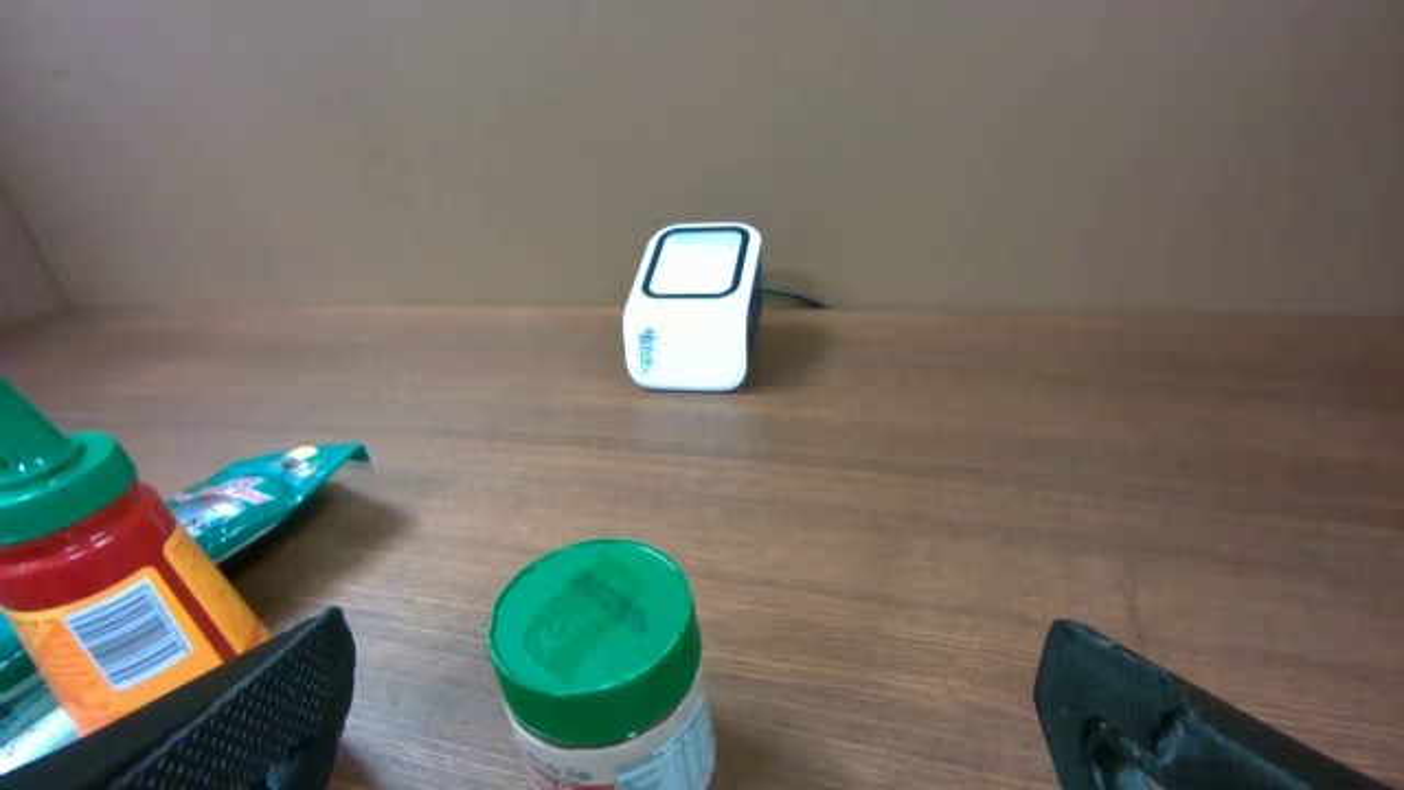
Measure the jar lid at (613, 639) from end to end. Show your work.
Physical span ≈ 6.1 cm
Edges: (495, 665), (696, 621)
Apparent span = √((696 - 495)² + (665 - 621)²) = 206 px
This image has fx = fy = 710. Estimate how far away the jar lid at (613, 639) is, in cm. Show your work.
Depth = focal length × physical span / apparent span = 710 × 6.1 / 206 = 21.0 cm
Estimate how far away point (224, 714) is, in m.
0.070
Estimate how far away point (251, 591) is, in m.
0.378
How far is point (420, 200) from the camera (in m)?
0.688
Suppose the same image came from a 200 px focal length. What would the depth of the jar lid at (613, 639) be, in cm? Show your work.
Depth = focal length × physical span / apparent span = 200 × 6.1 / 206 = 5.9 cm
